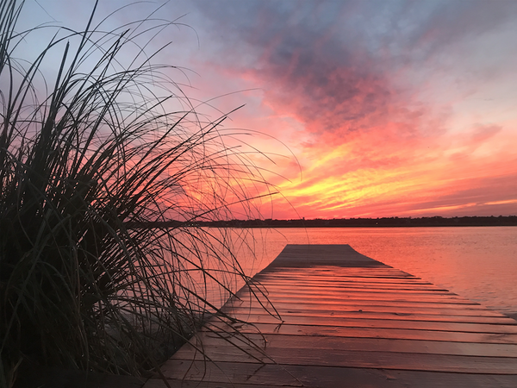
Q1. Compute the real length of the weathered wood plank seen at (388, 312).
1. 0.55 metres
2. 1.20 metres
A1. 2

